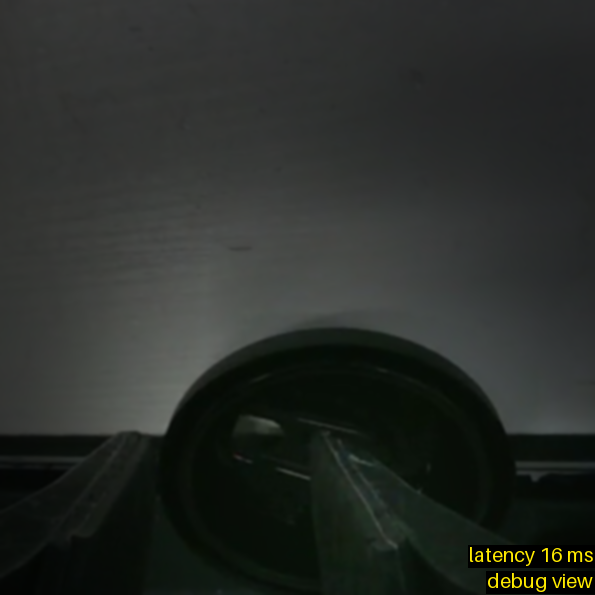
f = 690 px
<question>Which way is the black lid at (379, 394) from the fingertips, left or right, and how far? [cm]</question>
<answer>Right: 3.7 centimetres.</answer>
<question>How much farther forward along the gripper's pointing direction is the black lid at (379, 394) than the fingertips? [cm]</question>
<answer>About 1.2 centimetres.</answer>
